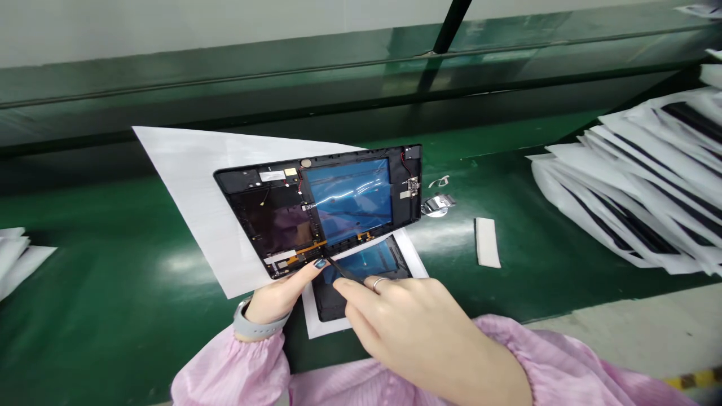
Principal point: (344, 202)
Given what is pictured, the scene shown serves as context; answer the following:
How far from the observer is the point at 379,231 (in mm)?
252

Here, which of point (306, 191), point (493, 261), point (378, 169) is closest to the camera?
point (306, 191)

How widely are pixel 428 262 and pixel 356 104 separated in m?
0.57

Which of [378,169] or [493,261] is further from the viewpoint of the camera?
[493,261]

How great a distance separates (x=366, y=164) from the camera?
0.668ft

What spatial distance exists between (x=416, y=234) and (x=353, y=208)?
0.589ft

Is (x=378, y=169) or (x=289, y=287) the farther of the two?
(x=378, y=169)

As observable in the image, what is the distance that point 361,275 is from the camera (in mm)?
281

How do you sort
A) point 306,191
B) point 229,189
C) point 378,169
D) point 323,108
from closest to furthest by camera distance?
point 229,189 → point 306,191 → point 378,169 → point 323,108

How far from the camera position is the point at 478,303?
0.887ft

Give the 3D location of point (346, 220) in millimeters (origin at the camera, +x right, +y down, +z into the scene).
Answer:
(3, 30, 214)

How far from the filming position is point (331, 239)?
0.700ft

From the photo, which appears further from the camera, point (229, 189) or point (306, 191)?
point (306, 191)

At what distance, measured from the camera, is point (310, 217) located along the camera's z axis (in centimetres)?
19.0

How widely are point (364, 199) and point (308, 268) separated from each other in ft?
0.40

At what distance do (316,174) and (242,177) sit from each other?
66 mm

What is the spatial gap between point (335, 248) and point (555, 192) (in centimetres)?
44.9

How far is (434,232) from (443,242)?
0.092 feet

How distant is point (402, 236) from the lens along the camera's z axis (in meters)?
0.31

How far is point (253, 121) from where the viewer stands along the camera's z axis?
20.11 inches

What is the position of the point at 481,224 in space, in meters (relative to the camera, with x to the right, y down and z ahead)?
(0.255, 0.056, 0.324)

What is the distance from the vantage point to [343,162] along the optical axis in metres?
0.19

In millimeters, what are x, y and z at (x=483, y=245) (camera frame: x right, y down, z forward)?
(245, 103, 307)
